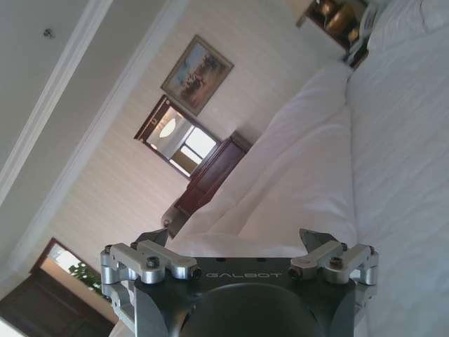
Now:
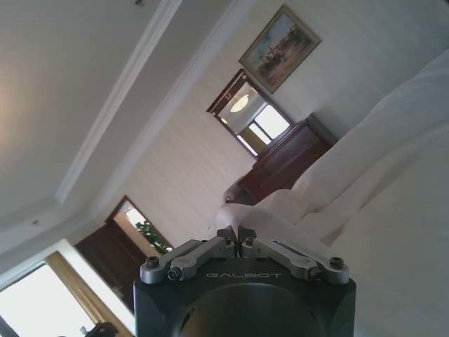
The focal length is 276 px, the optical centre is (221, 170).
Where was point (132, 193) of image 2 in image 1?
[60, 234]
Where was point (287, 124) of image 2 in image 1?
[214, 143]
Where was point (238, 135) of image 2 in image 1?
[170, 159]
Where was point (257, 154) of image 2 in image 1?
[190, 175]
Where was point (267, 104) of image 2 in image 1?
[194, 127]
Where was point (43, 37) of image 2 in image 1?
out of view
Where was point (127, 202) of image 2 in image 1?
[55, 245]
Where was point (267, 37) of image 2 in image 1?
[185, 64]
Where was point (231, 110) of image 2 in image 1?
[159, 135]
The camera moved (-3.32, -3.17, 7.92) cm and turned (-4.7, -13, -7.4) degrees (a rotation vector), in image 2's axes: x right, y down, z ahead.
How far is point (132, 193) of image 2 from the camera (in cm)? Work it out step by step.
Match in image 1: (60, 234)
Lens distortion: small
Without the rotation = (60, 234) rotated by (4.7, 13, 7.4) degrees = (132, 190)
Parallax in y = 190 − 193 = -3 px, too small to triangulate
Depth by eye ≈ 482.2 cm
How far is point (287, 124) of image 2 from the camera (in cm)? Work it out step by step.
Match in image 1: (214, 143)
Lens distortion: small
Without the rotation = (214, 143) rotated by (4.7, 13, 7.4) degrees = (283, 122)
Parallax in x = 283 − 287 = -4 px, too small to triangulate
Depth by eye ≈ 340.5 cm
